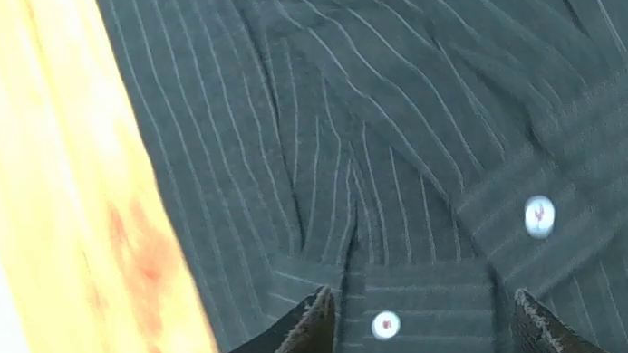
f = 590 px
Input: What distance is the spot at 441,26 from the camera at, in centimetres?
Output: In this image, the depth of the spot at 441,26 is roughly 24.9 cm.
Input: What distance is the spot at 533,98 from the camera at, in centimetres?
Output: In this image, the depth of the spot at 533,98 is roughly 22.8 cm.
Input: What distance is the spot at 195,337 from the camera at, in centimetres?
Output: In this image, the depth of the spot at 195,337 is roughly 35.3 cm.
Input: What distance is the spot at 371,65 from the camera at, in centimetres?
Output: In this image, the depth of the spot at 371,65 is roughly 27.0 cm.
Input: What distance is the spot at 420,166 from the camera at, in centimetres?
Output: In this image, the depth of the spot at 420,166 is roughly 25.9 cm.
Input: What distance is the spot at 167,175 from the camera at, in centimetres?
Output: In this image, the depth of the spot at 167,175 is roughly 35.3 cm.
